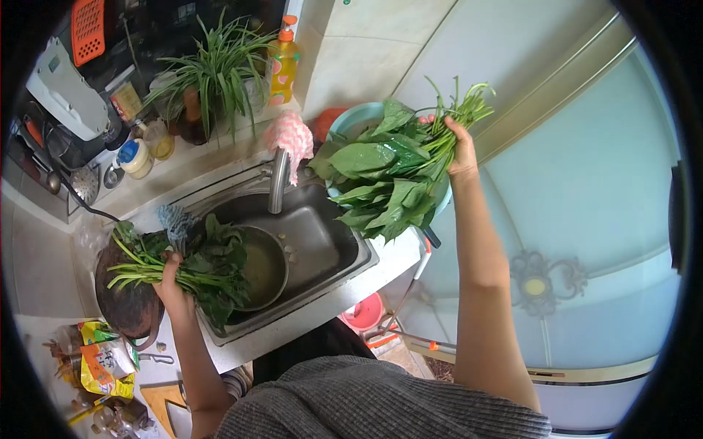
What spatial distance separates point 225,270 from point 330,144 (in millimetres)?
323

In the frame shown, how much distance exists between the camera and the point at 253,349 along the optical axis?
0.517m

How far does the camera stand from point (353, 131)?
528mm

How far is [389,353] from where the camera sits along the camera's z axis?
4.268 feet

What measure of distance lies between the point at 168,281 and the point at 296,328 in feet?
1.352

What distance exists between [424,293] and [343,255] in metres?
0.462

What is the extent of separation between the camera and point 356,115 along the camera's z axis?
1.657 ft

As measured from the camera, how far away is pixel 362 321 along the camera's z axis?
1.286 metres

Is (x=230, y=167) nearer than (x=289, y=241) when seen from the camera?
Yes

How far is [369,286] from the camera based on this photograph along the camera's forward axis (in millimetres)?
687

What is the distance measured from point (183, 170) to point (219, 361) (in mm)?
558

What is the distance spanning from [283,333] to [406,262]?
1.494 feet

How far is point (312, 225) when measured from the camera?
2.860 feet

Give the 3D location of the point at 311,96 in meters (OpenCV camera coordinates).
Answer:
(-0.082, -0.320, 0.532)

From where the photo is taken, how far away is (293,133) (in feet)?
1.079

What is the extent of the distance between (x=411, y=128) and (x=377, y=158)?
89 mm

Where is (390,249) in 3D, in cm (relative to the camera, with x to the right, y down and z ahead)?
(16.2, 10.7, 74.4)

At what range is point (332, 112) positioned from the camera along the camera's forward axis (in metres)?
0.642

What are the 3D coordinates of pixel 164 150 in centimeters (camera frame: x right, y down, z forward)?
(-44.7, -16.9, 41.4)
